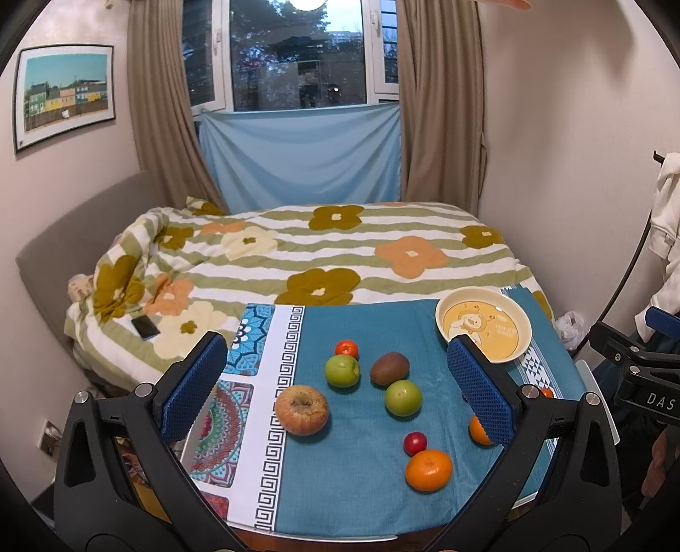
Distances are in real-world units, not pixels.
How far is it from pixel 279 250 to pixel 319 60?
3.895 ft

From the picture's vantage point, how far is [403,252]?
1027 millimetres

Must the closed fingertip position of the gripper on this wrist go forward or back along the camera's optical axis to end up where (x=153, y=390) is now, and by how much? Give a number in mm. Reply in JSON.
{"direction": "back", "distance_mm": 70}

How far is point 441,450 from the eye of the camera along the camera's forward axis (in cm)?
26.3

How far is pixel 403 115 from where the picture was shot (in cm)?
132.2

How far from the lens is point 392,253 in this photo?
1023mm

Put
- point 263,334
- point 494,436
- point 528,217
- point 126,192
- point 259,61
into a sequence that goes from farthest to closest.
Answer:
point 259,61
point 126,192
point 528,217
point 263,334
point 494,436

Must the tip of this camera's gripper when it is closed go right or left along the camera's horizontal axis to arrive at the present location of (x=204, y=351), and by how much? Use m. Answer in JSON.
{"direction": "left", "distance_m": 0.051}

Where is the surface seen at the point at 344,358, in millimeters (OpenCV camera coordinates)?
(10, 144, 365)

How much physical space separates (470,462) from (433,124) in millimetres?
1530

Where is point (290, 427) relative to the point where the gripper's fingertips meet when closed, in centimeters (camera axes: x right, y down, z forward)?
(-5.9, 17.3, 14.2)

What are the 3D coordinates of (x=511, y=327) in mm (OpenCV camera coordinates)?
(347, 133, 426)

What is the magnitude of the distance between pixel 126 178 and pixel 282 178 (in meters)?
1.018

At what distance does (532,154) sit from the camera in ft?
2.946

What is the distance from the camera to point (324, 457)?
0.272 meters

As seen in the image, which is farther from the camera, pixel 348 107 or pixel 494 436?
pixel 348 107

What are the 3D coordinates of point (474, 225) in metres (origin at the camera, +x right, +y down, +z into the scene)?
(0.691, -0.175, 1.184)

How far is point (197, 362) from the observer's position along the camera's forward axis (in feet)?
0.263

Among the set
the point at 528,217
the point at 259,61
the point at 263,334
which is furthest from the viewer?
the point at 259,61

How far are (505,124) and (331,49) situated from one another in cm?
109.8

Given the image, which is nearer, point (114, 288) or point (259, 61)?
point (114, 288)

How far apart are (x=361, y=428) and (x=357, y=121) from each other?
5.185 ft

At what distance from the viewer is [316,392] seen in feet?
1.030

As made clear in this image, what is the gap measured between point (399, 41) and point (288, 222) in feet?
3.939

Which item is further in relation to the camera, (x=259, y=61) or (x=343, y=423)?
(x=259, y=61)

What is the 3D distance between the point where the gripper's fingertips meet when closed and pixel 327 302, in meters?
0.691

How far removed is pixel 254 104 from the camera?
4.489ft
